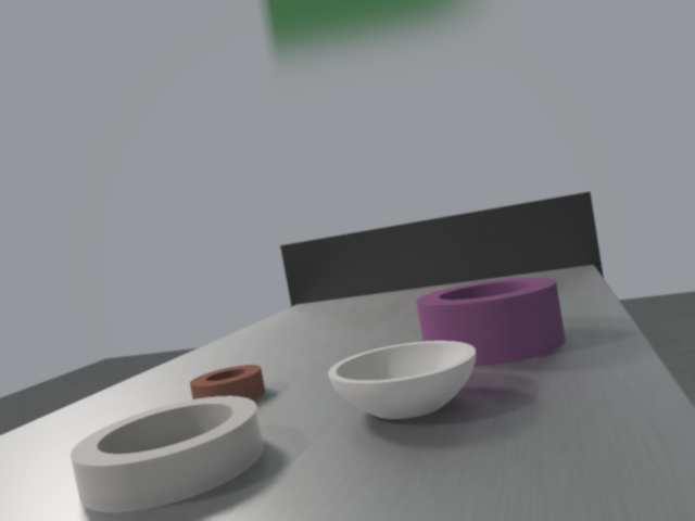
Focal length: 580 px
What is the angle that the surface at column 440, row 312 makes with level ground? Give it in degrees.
about 90°
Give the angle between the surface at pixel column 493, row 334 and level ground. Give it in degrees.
about 90°
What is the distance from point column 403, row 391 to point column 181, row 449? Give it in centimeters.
about 12 cm
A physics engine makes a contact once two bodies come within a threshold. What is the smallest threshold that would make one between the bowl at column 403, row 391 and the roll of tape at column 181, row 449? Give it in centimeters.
about 5 cm
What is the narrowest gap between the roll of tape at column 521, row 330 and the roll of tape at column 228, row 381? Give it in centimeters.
about 14 cm
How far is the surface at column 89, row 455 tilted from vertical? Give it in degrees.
about 90°
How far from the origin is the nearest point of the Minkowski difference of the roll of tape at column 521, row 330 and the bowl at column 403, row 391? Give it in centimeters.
about 4 cm
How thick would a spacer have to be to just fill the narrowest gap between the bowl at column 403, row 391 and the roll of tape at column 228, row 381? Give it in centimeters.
about 9 cm
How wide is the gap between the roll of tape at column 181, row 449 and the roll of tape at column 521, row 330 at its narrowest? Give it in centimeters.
about 16 cm
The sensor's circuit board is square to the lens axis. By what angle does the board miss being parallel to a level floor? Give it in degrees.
about 87°
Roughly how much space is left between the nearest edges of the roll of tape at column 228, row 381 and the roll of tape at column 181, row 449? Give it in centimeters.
about 5 cm
